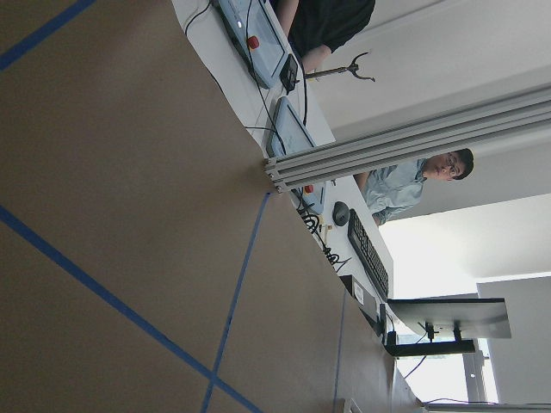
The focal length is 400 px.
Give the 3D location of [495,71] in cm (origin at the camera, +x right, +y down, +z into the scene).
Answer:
(135.3, -84.5, 246.0)

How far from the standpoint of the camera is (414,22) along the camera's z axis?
2.34 m

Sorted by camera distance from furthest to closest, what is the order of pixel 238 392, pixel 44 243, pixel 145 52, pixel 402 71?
pixel 402 71 → pixel 238 392 → pixel 145 52 → pixel 44 243

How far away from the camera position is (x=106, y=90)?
0.45 meters

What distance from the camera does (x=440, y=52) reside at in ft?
8.00

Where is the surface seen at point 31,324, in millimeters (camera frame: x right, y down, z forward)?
(-204, 97, 333)

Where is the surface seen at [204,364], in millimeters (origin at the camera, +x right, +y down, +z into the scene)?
(-91, 198, 508)

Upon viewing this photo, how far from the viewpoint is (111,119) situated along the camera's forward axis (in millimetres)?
452

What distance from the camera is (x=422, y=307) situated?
3.921 feet

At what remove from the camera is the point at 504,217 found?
236.8 centimetres

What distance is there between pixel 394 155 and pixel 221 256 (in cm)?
32.7

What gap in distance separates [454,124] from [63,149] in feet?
1.72

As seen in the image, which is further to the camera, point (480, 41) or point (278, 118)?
point (480, 41)

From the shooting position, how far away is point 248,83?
0.99 meters

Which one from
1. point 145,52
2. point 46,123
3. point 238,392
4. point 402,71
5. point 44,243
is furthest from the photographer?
point 402,71

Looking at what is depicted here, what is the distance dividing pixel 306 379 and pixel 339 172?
1.263 ft

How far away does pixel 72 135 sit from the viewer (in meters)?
0.41

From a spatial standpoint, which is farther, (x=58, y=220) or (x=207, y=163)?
(x=207, y=163)

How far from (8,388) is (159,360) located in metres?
0.16

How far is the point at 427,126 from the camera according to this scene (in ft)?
2.02

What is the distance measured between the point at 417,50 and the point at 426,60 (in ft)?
0.31

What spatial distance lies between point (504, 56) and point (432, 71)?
0.40m
